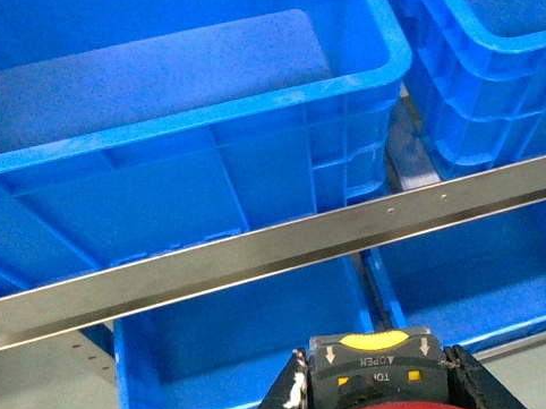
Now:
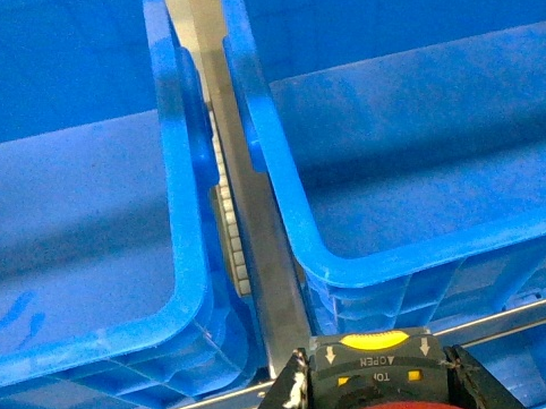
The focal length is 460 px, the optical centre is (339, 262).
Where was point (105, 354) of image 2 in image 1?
[352, 86]
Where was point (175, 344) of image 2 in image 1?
[386, 97]
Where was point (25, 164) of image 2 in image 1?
[170, 55]
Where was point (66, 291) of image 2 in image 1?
hidden
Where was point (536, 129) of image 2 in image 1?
out of view
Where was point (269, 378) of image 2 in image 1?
[400, 192]
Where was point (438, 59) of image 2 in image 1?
out of view
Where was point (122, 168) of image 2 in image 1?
[252, 57]
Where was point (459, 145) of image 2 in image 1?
hidden
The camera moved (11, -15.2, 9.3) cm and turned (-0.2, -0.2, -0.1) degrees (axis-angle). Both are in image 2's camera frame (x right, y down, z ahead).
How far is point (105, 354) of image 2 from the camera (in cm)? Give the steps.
In image 1: (352, 86)
Lens distortion: small
Without the rotation = (352, 86) rotated by (0.2, 0.2, 0.1) degrees = (354, 84)
Shift in y = 84 − 354 = -270 px
Pixels from centre = 84 − 262 = -178 px
Depth = (focal length × move down − pixels from centre × move ahead) ÷ shift = (460 × (-15.2) − (-178) × 9.3) ÷ (-270) = (-6992 − (-1655.4)) ÷ (-270) = -5336.6 ÷ (-270) = 19.8 cm
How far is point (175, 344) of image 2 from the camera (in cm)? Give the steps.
In image 1: (386, 97)
Lens distortion: small
Without the rotation = (386, 97) rotated by (0.2, 0.2, 0.1) degrees = (388, 95)
Shift in y = 95 − 344 = -249 px
Pixels from centre = 95 − 262 = -167 px
Depth = (focal length × move down − pixels from centre × move ahead) ÷ shift = (460 × (-15.2) − (-167) × 9.3) ÷ (-249) = (-6992 − (-1553.1)) ÷ (-249) = -5438.9 ÷ (-249) = 21.8 cm
